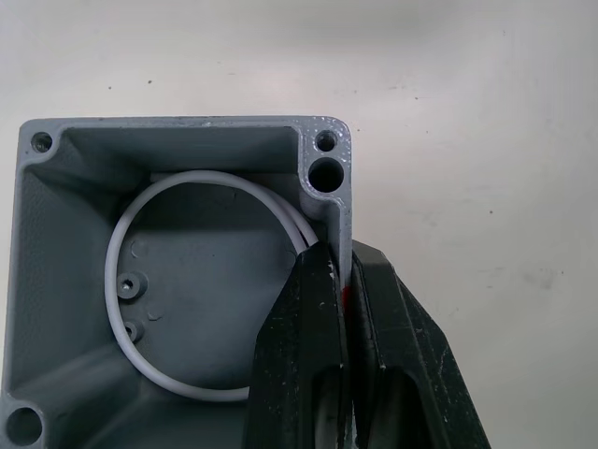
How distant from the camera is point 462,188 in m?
0.115

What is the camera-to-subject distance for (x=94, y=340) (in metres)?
0.098

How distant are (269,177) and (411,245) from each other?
0.158 ft

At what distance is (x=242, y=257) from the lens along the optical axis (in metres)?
0.107

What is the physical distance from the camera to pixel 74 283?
0.092m

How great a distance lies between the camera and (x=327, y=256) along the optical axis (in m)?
0.082

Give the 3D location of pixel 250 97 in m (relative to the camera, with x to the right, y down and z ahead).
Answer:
(-0.016, -0.040, 0.117)

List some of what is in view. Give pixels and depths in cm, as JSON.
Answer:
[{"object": "box", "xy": [177, 281], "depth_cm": 10.7}]

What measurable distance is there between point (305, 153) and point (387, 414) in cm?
5.1

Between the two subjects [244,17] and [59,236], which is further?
[244,17]

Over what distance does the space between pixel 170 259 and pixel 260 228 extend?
0.092 ft

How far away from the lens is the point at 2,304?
0.108 metres

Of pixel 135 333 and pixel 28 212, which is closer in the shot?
pixel 28 212

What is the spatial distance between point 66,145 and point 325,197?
0.057m

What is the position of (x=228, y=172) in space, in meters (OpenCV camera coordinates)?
(-0.021, -0.015, 0.109)

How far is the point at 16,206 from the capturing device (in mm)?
76

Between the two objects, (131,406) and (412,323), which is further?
(131,406)

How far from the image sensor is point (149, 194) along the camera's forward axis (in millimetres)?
104
